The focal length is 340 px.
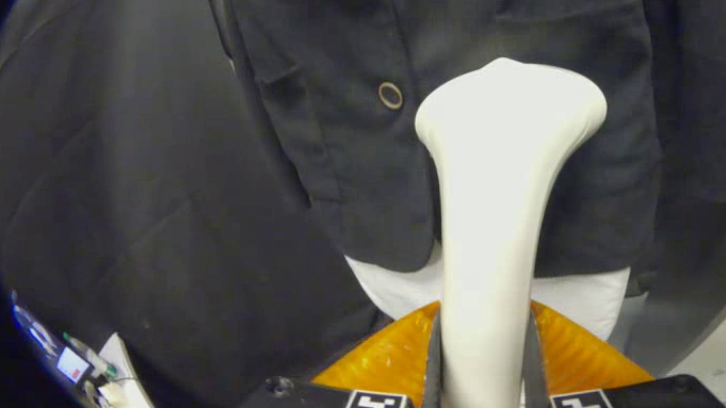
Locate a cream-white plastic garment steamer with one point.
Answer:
[495,227]

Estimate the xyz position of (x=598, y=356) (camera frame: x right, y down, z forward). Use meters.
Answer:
(0.066, 0.059, 0.079)

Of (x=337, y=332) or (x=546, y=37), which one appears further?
(x=337, y=332)

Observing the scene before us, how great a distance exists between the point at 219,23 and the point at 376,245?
858 millimetres

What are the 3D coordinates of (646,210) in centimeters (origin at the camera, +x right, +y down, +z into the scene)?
(18.9, 1.1, 17.6)

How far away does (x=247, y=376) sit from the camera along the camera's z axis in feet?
3.60

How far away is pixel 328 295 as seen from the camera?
4.247ft

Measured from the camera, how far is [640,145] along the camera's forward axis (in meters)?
0.15

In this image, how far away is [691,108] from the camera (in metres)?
0.15

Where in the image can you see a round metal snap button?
(389, 95)

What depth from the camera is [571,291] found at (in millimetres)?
245

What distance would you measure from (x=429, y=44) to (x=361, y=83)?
0.207ft

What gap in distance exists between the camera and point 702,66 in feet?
0.40

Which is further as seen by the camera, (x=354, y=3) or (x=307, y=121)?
(x=307, y=121)

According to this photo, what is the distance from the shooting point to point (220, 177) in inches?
36.50

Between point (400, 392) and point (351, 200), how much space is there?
9.33 inches

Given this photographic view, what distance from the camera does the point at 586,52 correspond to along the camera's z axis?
0.479 feet

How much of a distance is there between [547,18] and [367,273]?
328 millimetres

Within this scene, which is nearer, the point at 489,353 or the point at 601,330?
the point at 489,353
